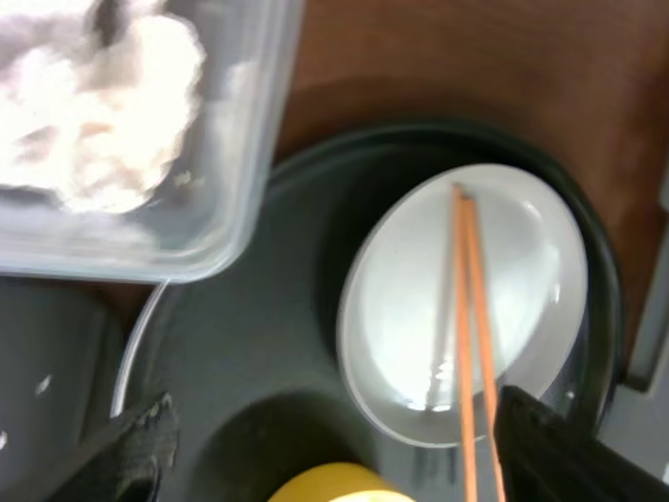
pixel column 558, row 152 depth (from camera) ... 31.8 centimetres
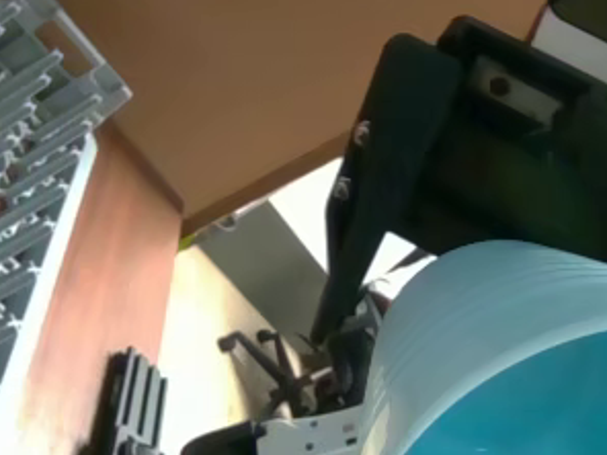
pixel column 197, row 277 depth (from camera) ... 285.8 centimetres
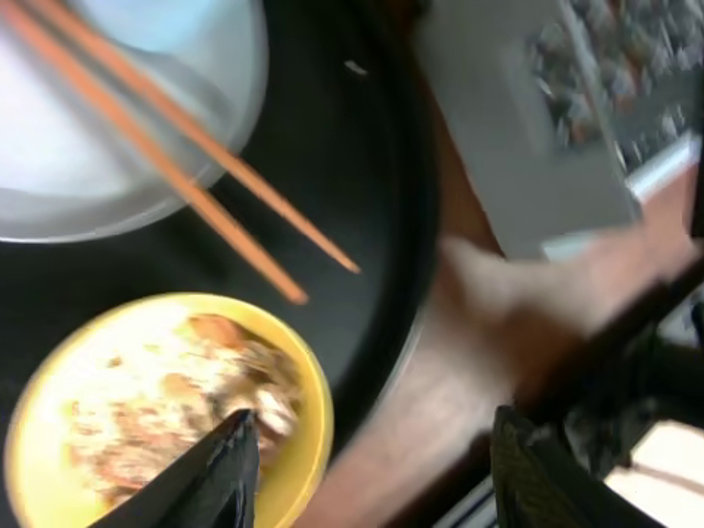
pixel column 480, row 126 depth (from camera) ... 28.5 centimetres
